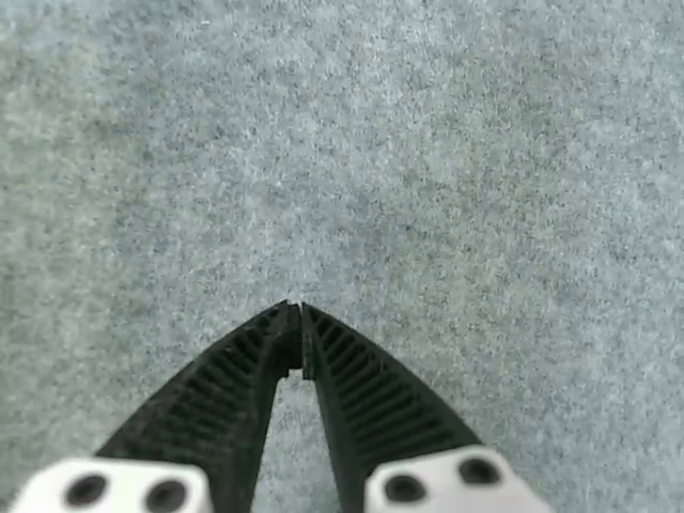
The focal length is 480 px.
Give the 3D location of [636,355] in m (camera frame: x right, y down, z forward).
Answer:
(0.122, 0.042, 0.197)

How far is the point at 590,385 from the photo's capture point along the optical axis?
0.19m

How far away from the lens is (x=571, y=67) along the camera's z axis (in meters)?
0.20

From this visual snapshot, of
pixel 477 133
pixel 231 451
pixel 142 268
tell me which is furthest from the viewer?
pixel 477 133

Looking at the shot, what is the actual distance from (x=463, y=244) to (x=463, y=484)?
0.12m

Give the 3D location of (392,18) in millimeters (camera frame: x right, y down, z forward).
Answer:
(21, -87, 182)

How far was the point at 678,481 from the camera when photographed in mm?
196

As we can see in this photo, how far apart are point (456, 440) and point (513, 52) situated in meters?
0.16

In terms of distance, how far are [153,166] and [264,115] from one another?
0.133ft

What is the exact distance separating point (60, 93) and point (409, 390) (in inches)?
5.46

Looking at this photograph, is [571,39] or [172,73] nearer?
[172,73]

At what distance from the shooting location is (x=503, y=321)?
0.19 metres

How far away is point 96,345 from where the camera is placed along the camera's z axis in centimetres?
15.3

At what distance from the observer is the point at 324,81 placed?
0.17 m

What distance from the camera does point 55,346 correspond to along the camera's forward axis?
0.494ft

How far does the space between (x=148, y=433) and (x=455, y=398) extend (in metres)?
0.12

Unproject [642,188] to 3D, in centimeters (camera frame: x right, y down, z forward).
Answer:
(12.7, -2.6, 20.3)

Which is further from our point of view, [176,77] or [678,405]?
[678,405]

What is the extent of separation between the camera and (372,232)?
0.579 feet

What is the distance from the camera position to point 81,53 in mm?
154

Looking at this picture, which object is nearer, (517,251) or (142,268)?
(142,268)

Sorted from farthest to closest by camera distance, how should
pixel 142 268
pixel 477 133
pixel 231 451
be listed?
pixel 477 133 → pixel 142 268 → pixel 231 451

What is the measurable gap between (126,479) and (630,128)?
0.717ft
